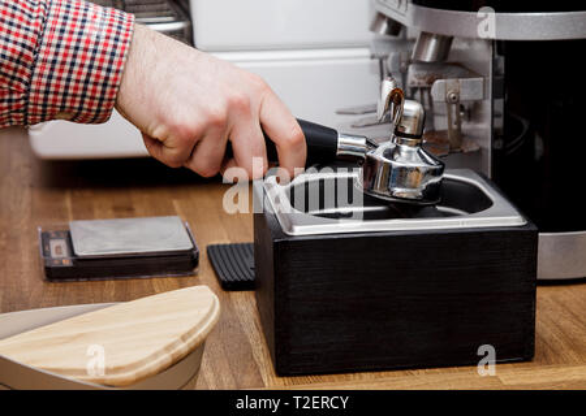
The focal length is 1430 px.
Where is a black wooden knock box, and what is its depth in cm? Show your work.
Pixel: (392, 277)
Opposite edges: (257, 277), (533, 280)
Size in pixels = sqrt((533 - 257)^2 + (280 - 277)^2) = 276 px
True size ≈ 21.6 cm
Distance = focal length * true size / size in pixels = 1430 * 21.6 / 276 = 111.9 cm
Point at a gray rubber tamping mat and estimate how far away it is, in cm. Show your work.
Pixel: (233, 265)
Opposite edges: (219, 245), (250, 289)
Size in pixels = sqrt((250 - 219)^2 + (289 - 245)^2) = 54 px
True size ≈ 5.1 cm
Distance = focal length * true size / size in pixels = 1430 * 5.1 / 54 = 135.1 cm
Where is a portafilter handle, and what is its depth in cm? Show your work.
Pixel: (322, 144)
Opposite edges: (227, 146), (375, 144)
Size in pixels = sqrt((375 - 227)^2 + (146 - 144)^2) = 148 px
True size ≈ 11.3 cm
Distance = focal length * true size / size in pixels = 1430 * 11.3 / 148 = 109.2 cm
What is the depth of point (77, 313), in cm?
107.1
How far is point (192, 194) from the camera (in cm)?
162.7
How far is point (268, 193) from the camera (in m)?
1.184
